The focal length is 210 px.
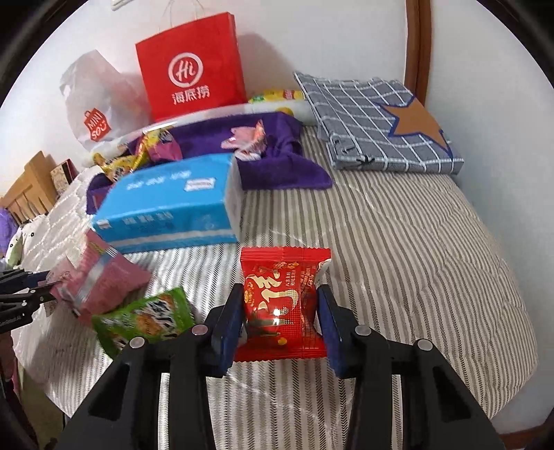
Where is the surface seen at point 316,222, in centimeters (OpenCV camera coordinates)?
(3.5, -1.4, 21.5)

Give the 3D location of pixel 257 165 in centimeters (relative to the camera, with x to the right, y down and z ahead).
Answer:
(-2.7, -7.9, 23.0)

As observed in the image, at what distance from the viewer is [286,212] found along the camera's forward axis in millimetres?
227

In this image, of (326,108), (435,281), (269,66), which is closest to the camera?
(435,281)

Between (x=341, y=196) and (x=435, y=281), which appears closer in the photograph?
(x=435, y=281)

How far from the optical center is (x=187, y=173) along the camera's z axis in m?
0.182

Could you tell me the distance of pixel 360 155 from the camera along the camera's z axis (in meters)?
0.252

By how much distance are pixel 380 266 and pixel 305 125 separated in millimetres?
335

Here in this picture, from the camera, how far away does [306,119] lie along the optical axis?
1.233 feet

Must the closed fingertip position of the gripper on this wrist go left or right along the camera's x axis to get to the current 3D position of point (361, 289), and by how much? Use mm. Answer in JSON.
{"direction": "right", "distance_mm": 65}

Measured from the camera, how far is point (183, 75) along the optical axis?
13.05 inches

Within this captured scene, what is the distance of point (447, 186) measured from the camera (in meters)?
0.265

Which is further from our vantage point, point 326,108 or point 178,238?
point 326,108

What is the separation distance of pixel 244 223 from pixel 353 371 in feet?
0.593

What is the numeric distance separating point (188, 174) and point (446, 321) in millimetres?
270

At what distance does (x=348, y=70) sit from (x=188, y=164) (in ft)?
1.678

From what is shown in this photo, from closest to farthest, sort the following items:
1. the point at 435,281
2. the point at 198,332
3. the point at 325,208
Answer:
the point at 198,332, the point at 435,281, the point at 325,208

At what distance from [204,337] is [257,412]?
8.9 cm

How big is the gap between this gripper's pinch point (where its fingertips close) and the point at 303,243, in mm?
78

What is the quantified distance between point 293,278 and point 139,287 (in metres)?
0.153

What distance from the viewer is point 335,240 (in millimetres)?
200

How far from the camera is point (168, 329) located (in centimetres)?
12.1

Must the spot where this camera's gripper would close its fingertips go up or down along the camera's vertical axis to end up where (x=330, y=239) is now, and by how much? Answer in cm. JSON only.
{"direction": "up", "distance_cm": 3.3}

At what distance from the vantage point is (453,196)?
245mm

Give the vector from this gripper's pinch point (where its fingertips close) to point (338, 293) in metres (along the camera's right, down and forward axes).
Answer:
(0.045, 0.010, 0.033)

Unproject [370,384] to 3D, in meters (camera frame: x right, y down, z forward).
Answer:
(0.026, 0.044, 0.048)

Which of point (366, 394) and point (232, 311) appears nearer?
point (366, 394)
